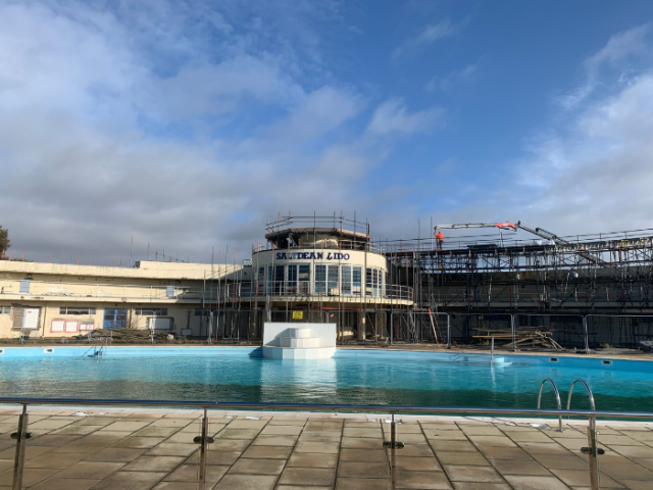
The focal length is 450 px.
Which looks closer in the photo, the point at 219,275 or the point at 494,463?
the point at 494,463

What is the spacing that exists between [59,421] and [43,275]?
30618 millimetres

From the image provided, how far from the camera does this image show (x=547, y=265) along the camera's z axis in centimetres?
3017

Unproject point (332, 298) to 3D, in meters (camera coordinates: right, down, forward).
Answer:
(0.34, 3.27, 27.45)

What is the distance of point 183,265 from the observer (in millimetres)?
34031

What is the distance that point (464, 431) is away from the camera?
5.77 metres

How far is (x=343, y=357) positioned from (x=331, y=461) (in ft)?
55.2

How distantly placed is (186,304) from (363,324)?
13.4 m

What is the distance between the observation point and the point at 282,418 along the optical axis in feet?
22.4

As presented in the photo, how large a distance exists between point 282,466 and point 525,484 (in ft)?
8.03

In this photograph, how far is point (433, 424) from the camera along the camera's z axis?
20.2ft

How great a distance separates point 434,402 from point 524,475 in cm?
721

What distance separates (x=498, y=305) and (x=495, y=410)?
2946cm

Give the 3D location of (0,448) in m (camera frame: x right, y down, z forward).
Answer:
(-3.13, 1.95, 4.31)

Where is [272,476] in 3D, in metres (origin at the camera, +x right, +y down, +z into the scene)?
(-0.55, 2.36, 4.58)

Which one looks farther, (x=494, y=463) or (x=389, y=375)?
(x=389, y=375)

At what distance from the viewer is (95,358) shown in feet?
67.0

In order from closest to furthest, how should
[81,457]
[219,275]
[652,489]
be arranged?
[652,489]
[81,457]
[219,275]

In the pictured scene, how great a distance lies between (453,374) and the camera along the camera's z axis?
1691cm

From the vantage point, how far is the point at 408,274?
37.2 meters

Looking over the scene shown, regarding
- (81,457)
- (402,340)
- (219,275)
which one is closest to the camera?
(81,457)

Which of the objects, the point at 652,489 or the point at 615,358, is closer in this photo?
the point at 652,489

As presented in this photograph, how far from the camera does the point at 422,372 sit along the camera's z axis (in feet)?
56.9
